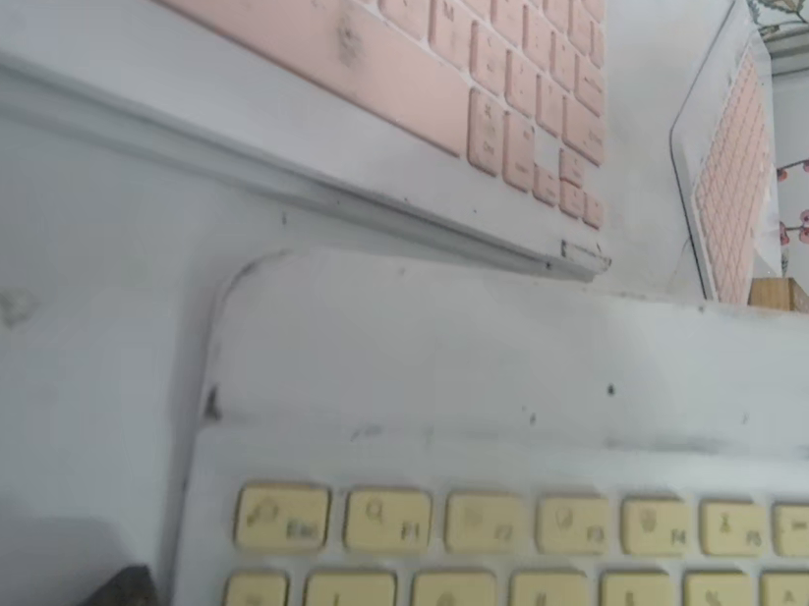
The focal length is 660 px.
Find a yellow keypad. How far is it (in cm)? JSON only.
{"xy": [278, 511], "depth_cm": 10.6}
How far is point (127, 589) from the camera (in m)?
0.088
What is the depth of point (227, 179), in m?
0.112
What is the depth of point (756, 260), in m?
0.507
